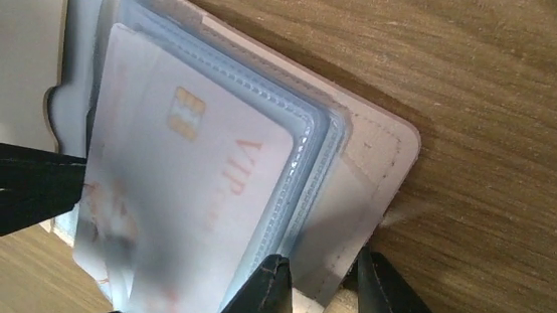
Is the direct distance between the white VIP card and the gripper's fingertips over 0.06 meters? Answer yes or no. No.
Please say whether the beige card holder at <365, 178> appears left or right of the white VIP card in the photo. Right.
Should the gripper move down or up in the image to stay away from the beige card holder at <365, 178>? Down.
